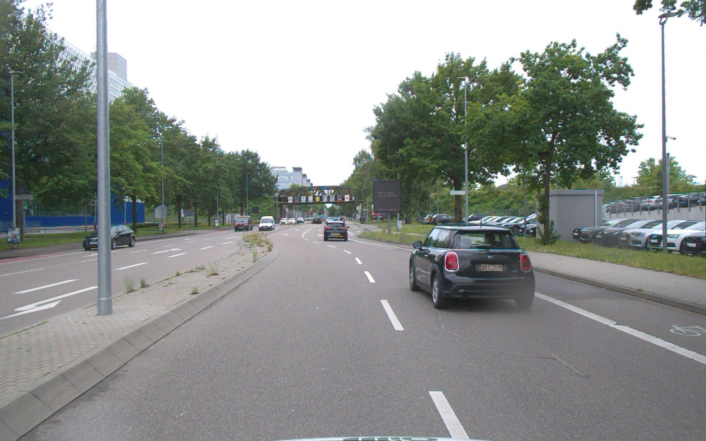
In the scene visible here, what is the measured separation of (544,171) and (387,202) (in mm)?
24246

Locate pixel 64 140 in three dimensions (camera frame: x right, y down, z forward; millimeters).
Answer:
(-20465, -5042, 41351)

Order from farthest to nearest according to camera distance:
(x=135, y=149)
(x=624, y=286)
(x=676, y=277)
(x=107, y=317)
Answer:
(x=135, y=149) → (x=676, y=277) → (x=624, y=286) → (x=107, y=317)

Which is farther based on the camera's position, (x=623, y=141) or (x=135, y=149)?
(x=135, y=149)

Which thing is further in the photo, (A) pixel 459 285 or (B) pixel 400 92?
(B) pixel 400 92

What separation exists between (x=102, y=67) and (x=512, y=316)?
6993 millimetres

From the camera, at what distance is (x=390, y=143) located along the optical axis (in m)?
45.3

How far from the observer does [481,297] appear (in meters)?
9.33

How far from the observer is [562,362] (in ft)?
20.9

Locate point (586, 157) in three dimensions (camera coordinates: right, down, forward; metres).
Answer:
(9.06, -2.26, 23.61)

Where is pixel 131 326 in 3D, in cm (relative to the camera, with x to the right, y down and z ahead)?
(-276, 127, 722)

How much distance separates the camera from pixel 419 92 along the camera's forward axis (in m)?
45.2

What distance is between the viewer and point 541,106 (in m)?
25.2

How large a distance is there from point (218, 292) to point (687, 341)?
7780 millimetres

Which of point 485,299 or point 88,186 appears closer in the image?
point 485,299

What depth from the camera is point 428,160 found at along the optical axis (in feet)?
137

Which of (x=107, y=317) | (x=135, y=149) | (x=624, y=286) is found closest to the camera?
(x=107, y=317)

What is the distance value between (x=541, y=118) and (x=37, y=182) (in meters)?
39.3

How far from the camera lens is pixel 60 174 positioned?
46486 mm

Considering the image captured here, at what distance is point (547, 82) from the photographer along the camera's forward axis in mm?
24815

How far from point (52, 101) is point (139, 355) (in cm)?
4408

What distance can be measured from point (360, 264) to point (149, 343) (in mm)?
12736

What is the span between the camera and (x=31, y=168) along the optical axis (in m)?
41.5
